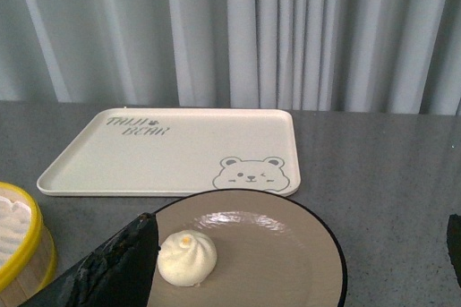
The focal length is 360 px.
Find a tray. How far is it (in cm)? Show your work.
Location: (133, 151)
Opposite edges: (63, 152), (295, 152)
Size in pixels = 295 − 63 = 232 px
Physical size ≈ 37.8 cm
Distance = focal length × physical size ÷ size in pixels = 360 × 37.8 ÷ 232 = 58.7 cm
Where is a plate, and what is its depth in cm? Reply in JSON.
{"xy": [270, 299], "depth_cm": 33.6}
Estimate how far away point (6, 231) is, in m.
0.383
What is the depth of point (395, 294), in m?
0.359
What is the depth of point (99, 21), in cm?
69.3
